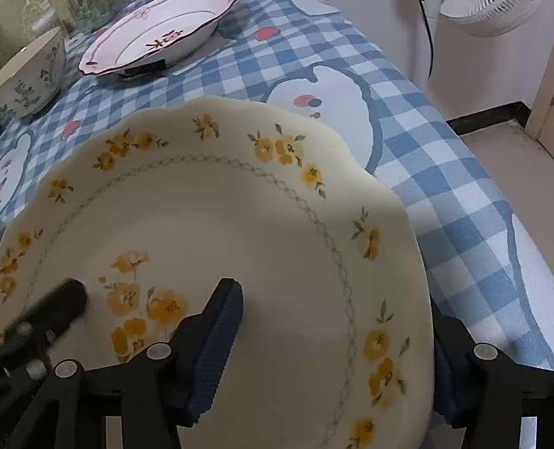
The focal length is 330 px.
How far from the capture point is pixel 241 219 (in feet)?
0.477

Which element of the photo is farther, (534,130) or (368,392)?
(534,130)

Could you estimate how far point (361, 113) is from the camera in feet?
0.574

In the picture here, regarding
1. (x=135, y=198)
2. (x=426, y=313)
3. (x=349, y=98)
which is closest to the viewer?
(x=426, y=313)

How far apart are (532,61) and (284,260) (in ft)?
3.937

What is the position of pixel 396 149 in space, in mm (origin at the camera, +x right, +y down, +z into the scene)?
(60, -38, 157)

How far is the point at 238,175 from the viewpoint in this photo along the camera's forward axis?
0.151 metres

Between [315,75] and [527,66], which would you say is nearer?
[315,75]

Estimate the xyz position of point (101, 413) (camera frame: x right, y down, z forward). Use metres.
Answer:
(-0.048, 0.050, 0.068)

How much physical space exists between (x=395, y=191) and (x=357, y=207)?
0.043 metres

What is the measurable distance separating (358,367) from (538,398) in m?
0.055

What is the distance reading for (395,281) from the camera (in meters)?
0.092

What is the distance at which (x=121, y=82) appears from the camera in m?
0.267

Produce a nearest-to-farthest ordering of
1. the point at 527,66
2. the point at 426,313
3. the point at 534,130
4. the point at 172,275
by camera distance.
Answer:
1. the point at 426,313
2. the point at 172,275
3. the point at 527,66
4. the point at 534,130

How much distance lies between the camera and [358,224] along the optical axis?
0.110 metres

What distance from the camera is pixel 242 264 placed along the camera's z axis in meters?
0.137

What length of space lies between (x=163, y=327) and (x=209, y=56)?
222 mm

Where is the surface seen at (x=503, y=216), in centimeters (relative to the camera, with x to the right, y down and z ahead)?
(10.1, -0.2, 12.4)

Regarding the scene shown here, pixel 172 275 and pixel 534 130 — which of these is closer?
pixel 172 275

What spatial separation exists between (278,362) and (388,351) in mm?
43

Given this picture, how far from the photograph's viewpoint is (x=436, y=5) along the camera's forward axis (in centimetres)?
44.2

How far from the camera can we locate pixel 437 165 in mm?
146

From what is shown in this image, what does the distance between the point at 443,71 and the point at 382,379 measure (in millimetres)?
973
